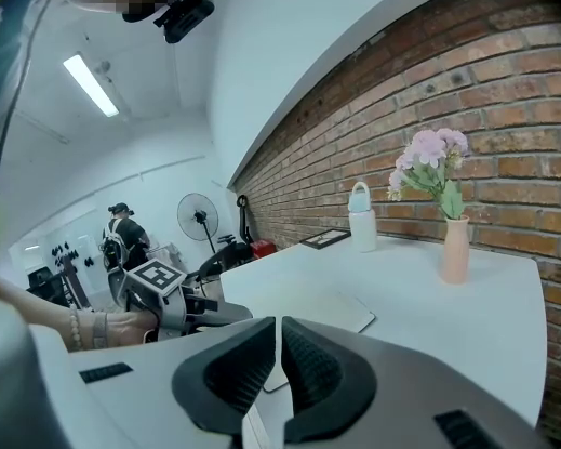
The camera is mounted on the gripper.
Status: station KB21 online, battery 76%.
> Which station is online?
Station KB21
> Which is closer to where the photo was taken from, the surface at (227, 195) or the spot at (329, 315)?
The spot at (329, 315) is nearer the lens.
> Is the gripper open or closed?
The gripper is almost closed, with only a narrow gap between its fingers.
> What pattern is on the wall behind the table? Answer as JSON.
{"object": "wall", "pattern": "rows of bricks with visible mortar lines"}
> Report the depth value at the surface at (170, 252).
The surface at (170, 252) sits about 2.4 metres away.
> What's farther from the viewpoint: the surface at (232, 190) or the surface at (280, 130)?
Farther: the surface at (232, 190)
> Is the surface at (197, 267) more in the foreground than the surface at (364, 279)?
no
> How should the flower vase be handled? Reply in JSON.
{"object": "flower vase", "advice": "grip the body gently, keep it upright and avoid crushing the flowers"}
